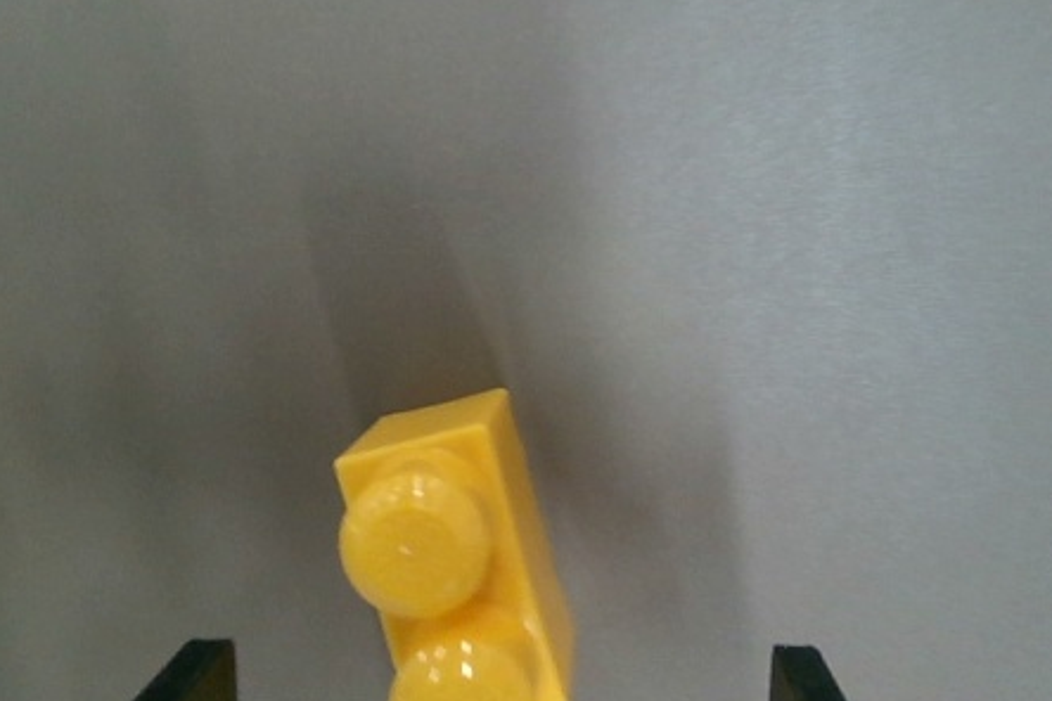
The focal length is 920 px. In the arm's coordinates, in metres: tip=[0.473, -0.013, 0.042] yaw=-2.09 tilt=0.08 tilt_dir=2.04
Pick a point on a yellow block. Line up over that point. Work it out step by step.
Yellow block: pixel (448, 583)
Going straight down, the gripper lands at: (506, 665)
Error right in the picture ≈ -0.009 m
Error up in the picture ≈ 0.017 m
Picture right, in the arm's axes = (cos(yaw), sin(yaw)) = (cos(-2.09), sin(-2.09)) = (-0.496, -0.868)
Picture up, in the arm's axes = (-sin(yaw), cos(yaw)) = (0.868, -0.496)
Move = error right × picture right + error up × picture up = -0.009 × (-0.496, -0.868) + 0.017 × (0.868, -0.496) = (0.019, -0.001) m
Goal = tip + move = (0.473, -0.013) + (0.019, -0.001) = (0.492, -0.014) m
Distance to move = √(0.019² + (-0.001)²) = 0.019 m
Already lined up (within 0.02 m)? 0.019 < 0.02, so yes
